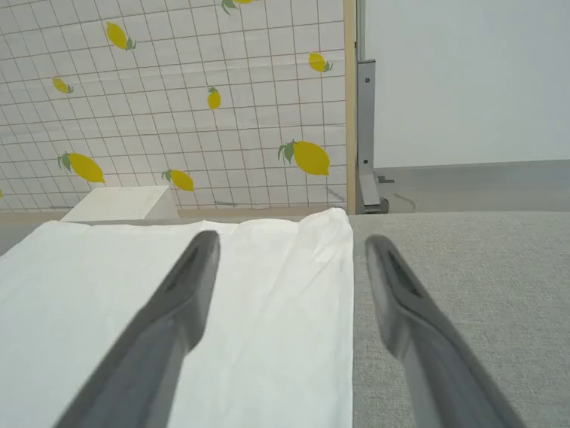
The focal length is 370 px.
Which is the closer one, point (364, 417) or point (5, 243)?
point (364, 417)

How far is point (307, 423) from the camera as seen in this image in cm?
20.1

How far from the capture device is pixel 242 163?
0.896 metres

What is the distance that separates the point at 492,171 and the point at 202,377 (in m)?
1.029

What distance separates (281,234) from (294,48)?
514 mm

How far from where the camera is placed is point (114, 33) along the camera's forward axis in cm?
76.2

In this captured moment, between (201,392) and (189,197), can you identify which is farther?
(189,197)

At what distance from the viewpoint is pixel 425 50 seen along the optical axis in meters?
0.868

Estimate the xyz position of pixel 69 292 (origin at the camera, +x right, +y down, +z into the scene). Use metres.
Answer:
(-0.185, 0.068, 0.313)

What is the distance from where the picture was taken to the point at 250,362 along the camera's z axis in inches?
9.33

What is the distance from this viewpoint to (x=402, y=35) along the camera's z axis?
854 mm

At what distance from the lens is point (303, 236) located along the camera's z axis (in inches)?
13.69

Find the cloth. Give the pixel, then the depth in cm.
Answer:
(59, 330), 27.7 cm

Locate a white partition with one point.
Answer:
[549,53]

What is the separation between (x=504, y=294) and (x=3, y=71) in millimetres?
1081

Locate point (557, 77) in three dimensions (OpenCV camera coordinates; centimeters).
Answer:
(64.5, -32.2, 86.5)

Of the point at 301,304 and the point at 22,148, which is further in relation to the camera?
the point at 22,148

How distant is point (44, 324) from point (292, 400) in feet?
0.678

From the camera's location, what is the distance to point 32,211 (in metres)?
1.081
